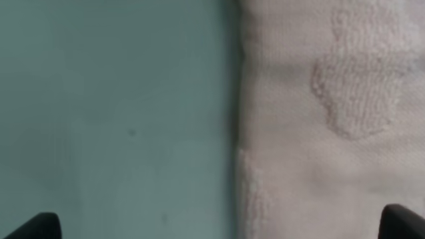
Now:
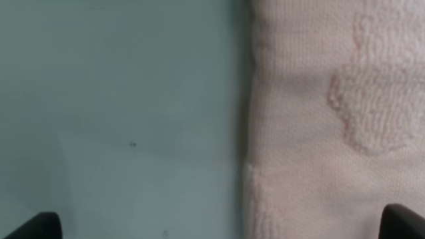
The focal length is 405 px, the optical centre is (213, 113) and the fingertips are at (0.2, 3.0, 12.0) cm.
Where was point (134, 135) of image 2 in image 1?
[134, 124]
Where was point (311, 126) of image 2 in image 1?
[296, 112]
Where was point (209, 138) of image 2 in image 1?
[203, 126]
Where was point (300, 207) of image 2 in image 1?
[288, 188]
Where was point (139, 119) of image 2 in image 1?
[139, 109]
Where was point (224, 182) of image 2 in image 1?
[217, 168]
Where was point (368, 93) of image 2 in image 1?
[348, 80]
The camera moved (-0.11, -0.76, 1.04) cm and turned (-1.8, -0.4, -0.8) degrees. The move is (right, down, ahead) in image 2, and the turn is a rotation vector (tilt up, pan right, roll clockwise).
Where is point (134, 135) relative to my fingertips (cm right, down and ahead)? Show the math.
Same point in image 1: (134, 124)
Lens distortion: small
Corrected for the turn = (134, 124) rotated by (1.8, 0.4, 0.8) degrees = (137, 110)
Parallax in y = 110 - 135 = -25 px
Pixels from centre = 110 - 113 = -3 px
Depth = (focal length · move down - pixels from centre · move ahead) / parallax = (405 · (-0.76) - (-3) · 1.04) / (-25) = (-307.8 - (-3.12)) / (-25) = -304.68 / (-25) = 12.2 cm
Right of the camera = (x - centre x) · depth / focal length = (134 - 213) · 12.2 / 405 = -2.4 cm
Down from the camera = (y - centre y) · depth / focal length = (135 - 113) · 12.2 / 405 = 0.7 cm
From the fingertips = (right, down, depth) - fingertips = (-2.4, 0.7, 12.2) - (0.2, 3.0, 12.0) = (-2.6, -2.3, 0.2) cm
Would closing now pinch that exact spot? no
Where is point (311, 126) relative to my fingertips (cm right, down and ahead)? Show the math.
Same point in image 1: (296, 112)
Lens distortion: small
Corrected for the turn = (296, 112) rotated by (1.8, 0.4, 0.8) degrees = (299, 100)
Parallax in y = 100 - 126 = -26 px
Pixels from centre = 100 - 113 = -13 px
Depth = (focal length · move down - pixels from centre · move ahead) / parallax = (405 · (-0.76) - (-13) · 1.04) / (-26) = (-307.8 - (-13.52)) / (-26) = -294.28 / (-26) = 11.3 cm
Right of the camera = (x - centre x) · depth / focal length = (311 - 213) · 11.3 / 405 = 2.7 cm
Down from the camera = (y - centre y) · depth / focal length = (126 - 113) · 11.3 / 405 = 0.4 cm
From the fingertips = (right, down, depth) - fingertips = (2.7, 0.4, 11.3) - (0.2, 3.0, 12.0) = (2.5, -2.6, -0.7) cm
Would closing now pinch that exact spot? no
